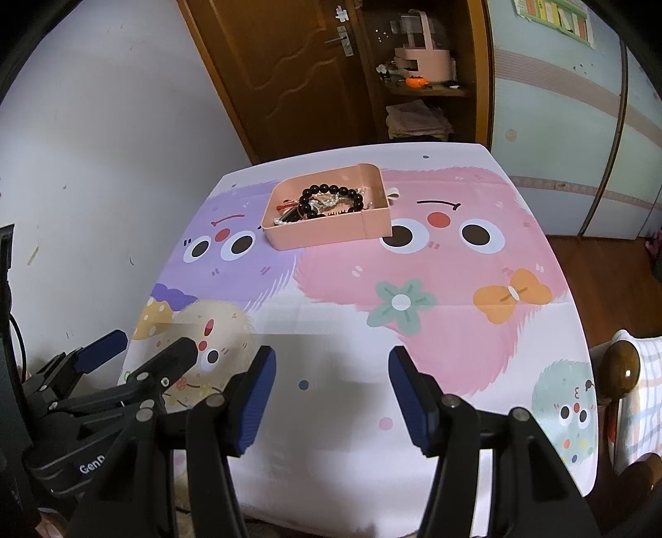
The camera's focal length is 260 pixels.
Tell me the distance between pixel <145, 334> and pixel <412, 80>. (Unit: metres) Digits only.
1.029
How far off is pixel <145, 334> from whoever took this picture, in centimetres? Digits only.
33.3
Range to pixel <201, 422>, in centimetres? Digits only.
6.4
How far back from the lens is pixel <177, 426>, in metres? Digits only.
0.065
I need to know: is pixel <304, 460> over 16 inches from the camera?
No
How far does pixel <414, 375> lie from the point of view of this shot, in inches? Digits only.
3.5
